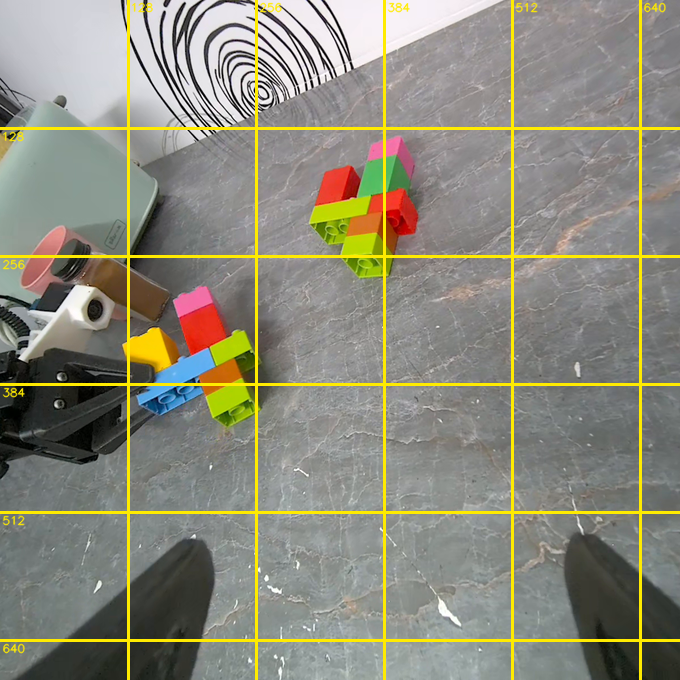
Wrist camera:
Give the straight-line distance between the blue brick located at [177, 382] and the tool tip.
282 mm

